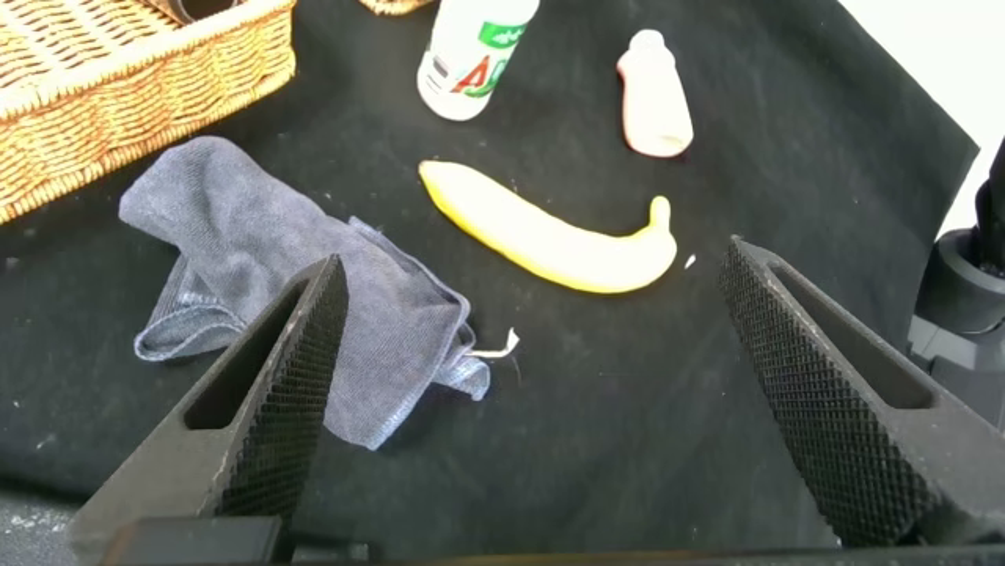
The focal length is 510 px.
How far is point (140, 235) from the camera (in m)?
0.259
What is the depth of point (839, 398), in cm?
8.3
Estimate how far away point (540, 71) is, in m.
0.407
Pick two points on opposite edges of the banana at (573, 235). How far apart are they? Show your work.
Real size ≈ 15.9 cm
Edges: (445, 215), (676, 252)
Apparent size = sqrt((676 - 445)^2 + (252 - 215)^2) = 234 px
